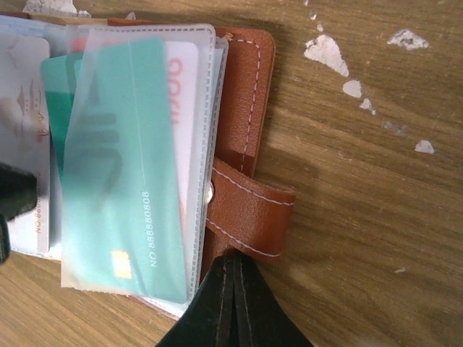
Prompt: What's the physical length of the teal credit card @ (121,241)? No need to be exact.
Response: 8cm

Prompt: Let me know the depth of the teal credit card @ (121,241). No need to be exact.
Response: 10cm

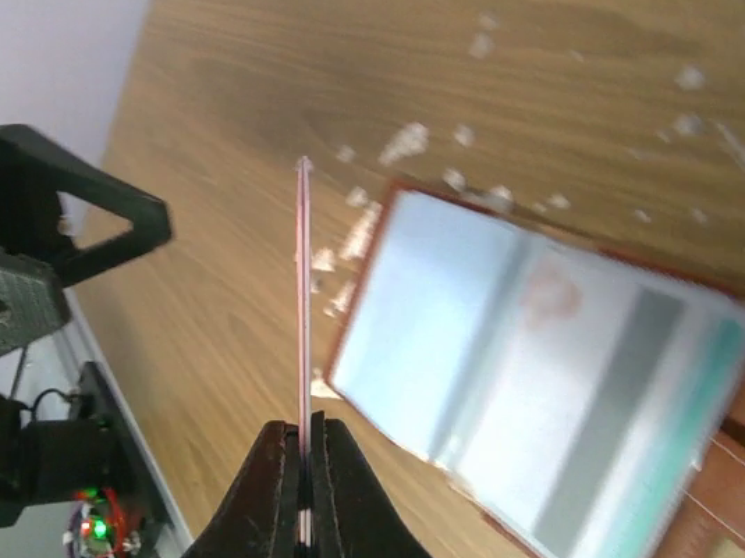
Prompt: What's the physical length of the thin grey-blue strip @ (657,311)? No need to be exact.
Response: 8cm

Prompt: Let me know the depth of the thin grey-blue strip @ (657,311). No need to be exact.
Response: 15cm

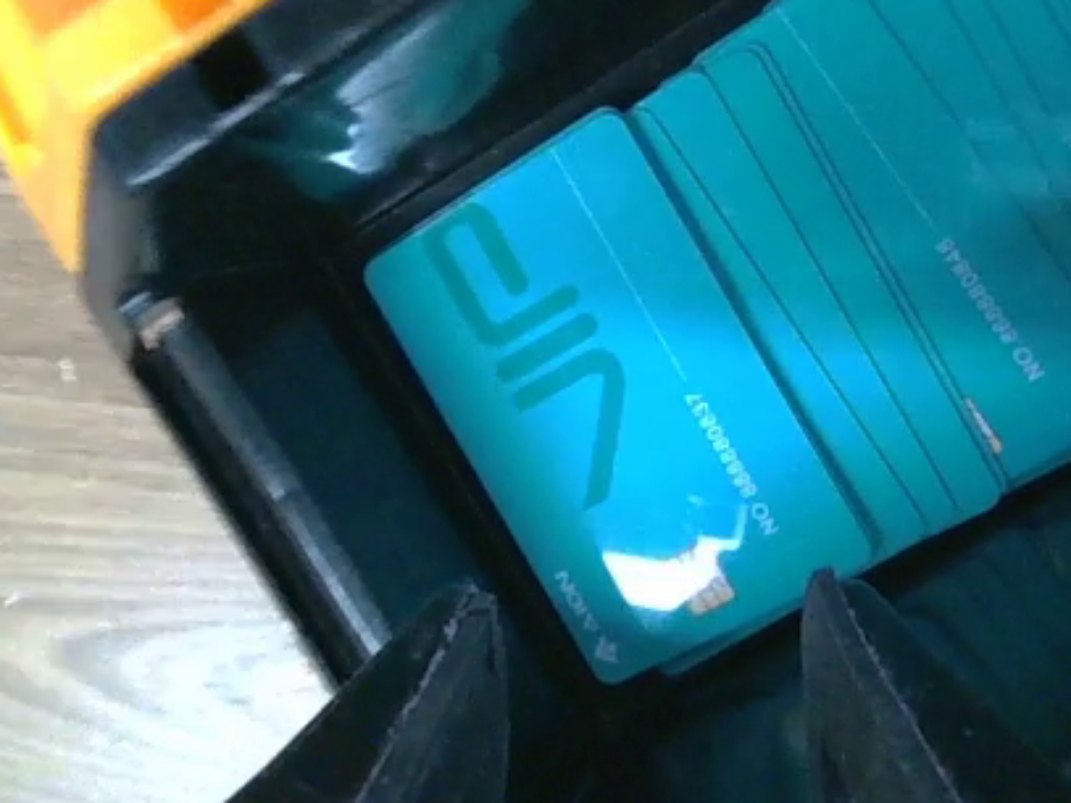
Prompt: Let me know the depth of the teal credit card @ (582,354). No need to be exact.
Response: 17cm

